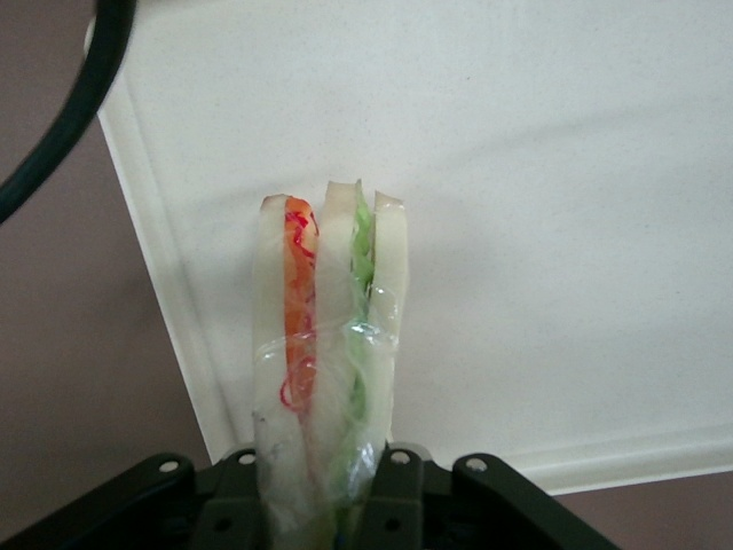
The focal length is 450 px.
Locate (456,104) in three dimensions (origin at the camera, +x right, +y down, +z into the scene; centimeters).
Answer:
(3.8, -7.6, 19.2)

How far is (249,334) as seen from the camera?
0.221 meters

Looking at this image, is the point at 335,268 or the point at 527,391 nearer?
the point at 335,268

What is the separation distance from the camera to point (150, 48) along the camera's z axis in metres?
0.190

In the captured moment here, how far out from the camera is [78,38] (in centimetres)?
19.2

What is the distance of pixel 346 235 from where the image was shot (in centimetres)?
13.0

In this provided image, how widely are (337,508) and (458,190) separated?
14.5cm

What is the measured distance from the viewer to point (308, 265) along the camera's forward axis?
12.4 centimetres

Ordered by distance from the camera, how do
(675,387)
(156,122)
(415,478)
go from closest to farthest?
(415,478) < (156,122) < (675,387)

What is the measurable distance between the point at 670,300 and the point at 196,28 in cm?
24.8

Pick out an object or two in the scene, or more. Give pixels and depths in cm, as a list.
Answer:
- tray (515,172): 19.8 cm
- sandwich (326,356): 11.4 cm

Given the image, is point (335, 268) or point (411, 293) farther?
point (411, 293)

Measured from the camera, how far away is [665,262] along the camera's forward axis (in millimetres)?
207

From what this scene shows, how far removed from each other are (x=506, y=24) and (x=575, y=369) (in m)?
0.162

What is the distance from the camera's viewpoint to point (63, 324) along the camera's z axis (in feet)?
0.743

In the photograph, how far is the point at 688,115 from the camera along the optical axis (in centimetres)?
19.0

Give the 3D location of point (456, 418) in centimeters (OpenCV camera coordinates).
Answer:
(4.5, 7.2, 23.0)

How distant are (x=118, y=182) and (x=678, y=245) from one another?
0.263 m
